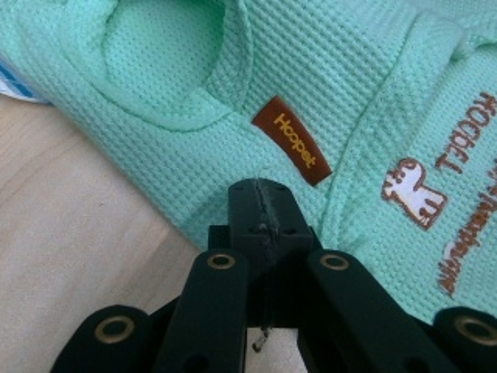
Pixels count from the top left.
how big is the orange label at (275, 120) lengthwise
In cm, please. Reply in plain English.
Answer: The real-world length of the orange label at (275, 120) comes to approximately 3 cm.
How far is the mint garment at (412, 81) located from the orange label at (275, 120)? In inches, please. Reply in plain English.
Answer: Measured point to point, the mint garment at (412, 81) and the orange label at (275, 120) are 2 in apart.
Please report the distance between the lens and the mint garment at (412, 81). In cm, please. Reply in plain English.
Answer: The mint garment at (412, 81) appears at a camera distance of 11 cm.
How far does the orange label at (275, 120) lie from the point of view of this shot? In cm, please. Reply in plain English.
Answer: The range from the camera to the orange label at (275, 120) is 11 cm.
